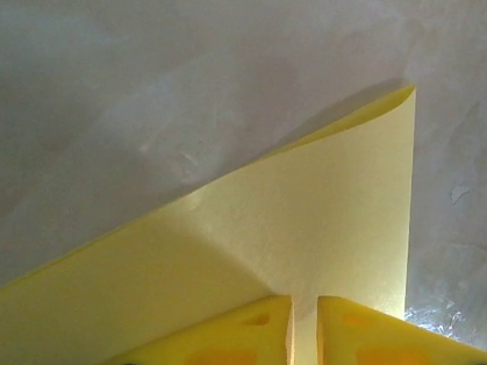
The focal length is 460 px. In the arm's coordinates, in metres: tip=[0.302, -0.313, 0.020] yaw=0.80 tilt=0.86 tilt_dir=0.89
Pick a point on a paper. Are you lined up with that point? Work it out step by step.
Paper: at (307, 222)
Spot straight below the gripper: (288, 307)
Gap right in the image ≈ 0.005 m
Gap up in the image ≈ 0.018 m
Image right, in the arm's axes = (cos(yaw), sin(yaw)) = (cos(0.80), sin(0.80)) = (0.697, 0.717)
Image up, in the arm's axes = (-sin(yaw), cos(yaw)) = (-0.717, 0.697)
Move = gap right × image right + gap up × image up = 0.005 × (0.697, 0.717) + 0.018 × (-0.717, 0.697) = (-0.009, 0.016) m
Target = tip + move = (0.302, -0.313) + (-0.009, 0.016) = (0.293, -0.297) m
Length of the move = √((-0.009)² + 0.016²) = 0.018 m
Lined up (within 0.02 m)? 0.018 < 0.02, so yes
